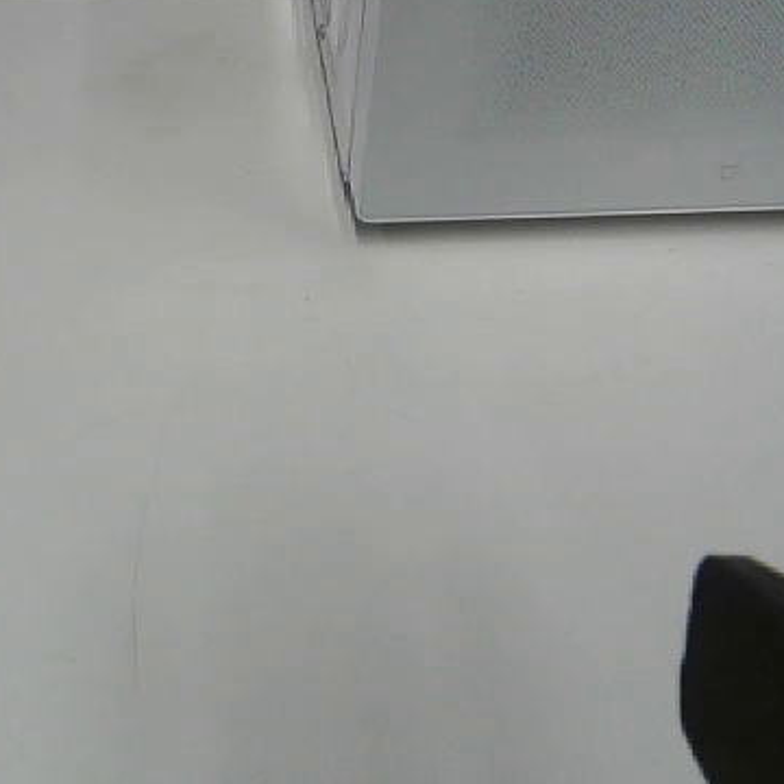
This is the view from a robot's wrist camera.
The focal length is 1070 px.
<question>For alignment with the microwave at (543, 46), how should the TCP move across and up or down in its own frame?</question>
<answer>Right: 12.9 centimetres, up: 3.4 centimetres</answer>
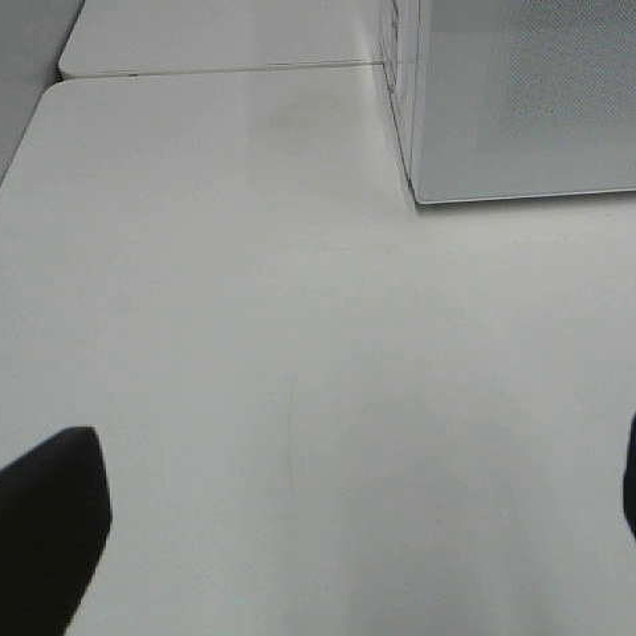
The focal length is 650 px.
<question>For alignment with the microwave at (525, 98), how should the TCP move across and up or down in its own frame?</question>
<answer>Right: 12.3 centimetres, up: 3.3 centimetres</answer>
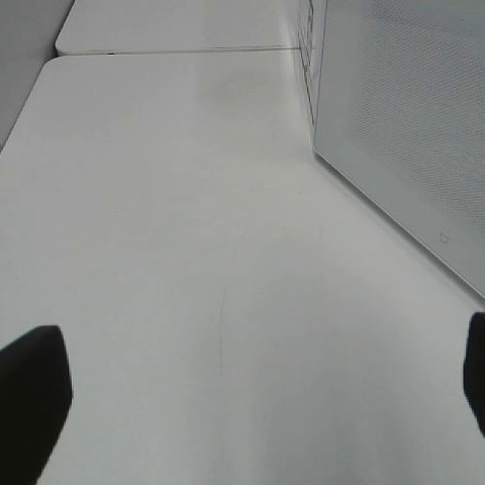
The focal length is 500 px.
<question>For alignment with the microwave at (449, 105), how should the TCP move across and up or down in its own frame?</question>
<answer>Right: 13.6 centimetres, up: 2.3 centimetres</answer>
